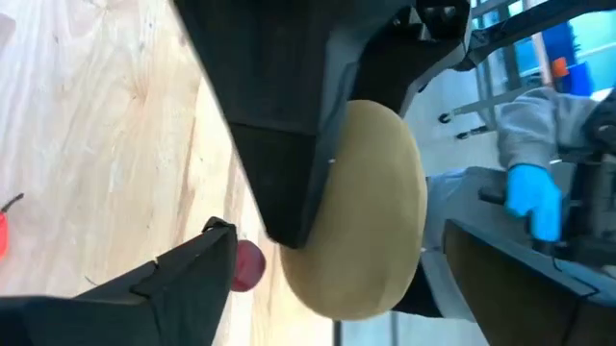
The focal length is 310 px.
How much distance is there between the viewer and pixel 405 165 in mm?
94

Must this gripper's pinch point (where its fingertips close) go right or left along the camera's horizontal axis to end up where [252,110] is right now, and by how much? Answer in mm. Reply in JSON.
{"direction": "left", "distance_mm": 24}

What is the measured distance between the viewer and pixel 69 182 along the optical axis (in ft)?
0.75

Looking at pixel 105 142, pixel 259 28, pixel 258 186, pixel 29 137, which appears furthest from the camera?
pixel 105 142

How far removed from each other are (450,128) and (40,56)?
3452 mm

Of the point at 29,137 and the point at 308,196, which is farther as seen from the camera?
the point at 29,137

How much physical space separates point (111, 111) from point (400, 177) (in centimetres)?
25.8

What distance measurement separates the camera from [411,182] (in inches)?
3.69

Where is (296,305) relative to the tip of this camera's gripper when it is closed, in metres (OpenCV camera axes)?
(-0.026, 0.135, 0.260)

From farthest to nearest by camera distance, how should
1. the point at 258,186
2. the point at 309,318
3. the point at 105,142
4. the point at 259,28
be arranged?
1. the point at 309,318
2. the point at 105,142
3. the point at 258,186
4. the point at 259,28

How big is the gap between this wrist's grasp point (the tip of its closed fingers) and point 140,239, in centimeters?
21.3

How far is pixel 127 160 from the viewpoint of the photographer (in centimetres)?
25.9

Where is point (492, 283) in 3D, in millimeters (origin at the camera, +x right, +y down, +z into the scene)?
(48, 28, 81)

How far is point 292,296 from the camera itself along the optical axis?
0.37 m

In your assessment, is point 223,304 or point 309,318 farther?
point 309,318

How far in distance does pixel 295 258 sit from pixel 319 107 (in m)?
0.05

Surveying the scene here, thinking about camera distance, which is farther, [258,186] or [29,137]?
[29,137]

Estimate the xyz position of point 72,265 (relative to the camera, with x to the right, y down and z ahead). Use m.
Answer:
(-0.170, 0.064, 0.221)

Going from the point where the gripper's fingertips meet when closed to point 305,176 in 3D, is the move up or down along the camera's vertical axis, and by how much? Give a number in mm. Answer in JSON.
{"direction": "up", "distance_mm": 19}

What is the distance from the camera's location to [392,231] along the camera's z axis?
93mm

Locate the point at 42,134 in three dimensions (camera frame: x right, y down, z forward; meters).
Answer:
(-0.192, -0.030, 0.221)

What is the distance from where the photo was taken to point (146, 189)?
26.7 centimetres

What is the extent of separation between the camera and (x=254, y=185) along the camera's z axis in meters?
0.09

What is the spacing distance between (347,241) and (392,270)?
0.054 feet

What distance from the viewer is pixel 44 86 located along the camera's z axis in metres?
0.23

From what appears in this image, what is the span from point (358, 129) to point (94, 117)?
0.24 meters

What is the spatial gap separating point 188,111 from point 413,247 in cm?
27.5
